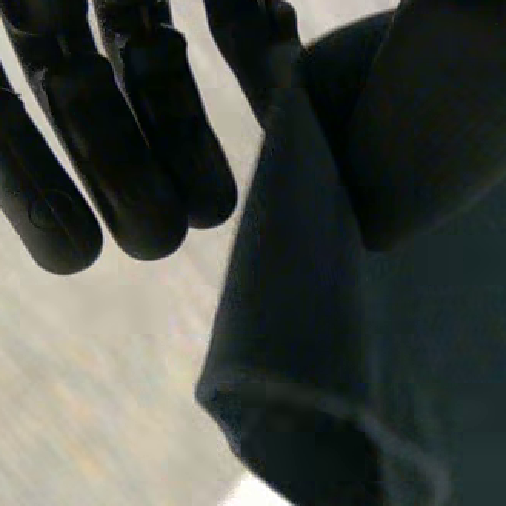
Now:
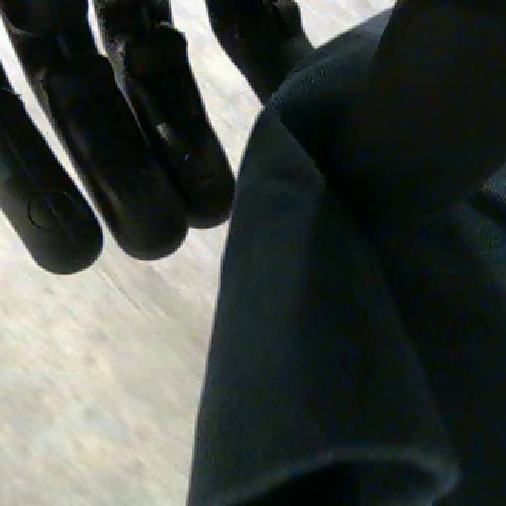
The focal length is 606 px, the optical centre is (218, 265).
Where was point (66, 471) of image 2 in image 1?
out of view
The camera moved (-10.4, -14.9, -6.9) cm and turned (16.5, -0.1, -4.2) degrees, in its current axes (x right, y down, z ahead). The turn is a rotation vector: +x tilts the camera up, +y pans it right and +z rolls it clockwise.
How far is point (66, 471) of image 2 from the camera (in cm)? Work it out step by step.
Same point in image 1: out of view, so can't triangulate
Depth by eye: about 67.7 cm
